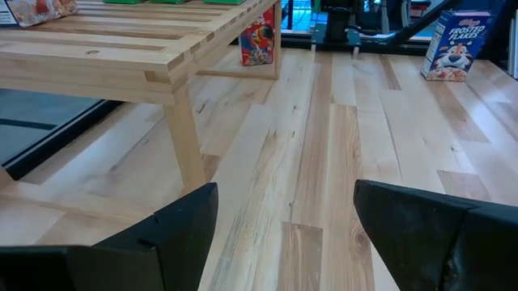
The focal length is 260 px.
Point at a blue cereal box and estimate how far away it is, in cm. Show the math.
Pixel: (463, 29)
Endpoints: (433, 36), (477, 53)
Span in the image = √((477 − 433)² + (53 − 36)²) = 47 px
True span ≈ 8.6 cm
Depth = focal length × true span / span in the image = 260 × 8.6 / 47 = 47.6 cm
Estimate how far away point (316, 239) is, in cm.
25.3
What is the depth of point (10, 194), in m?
0.305
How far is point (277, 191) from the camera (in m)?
0.304
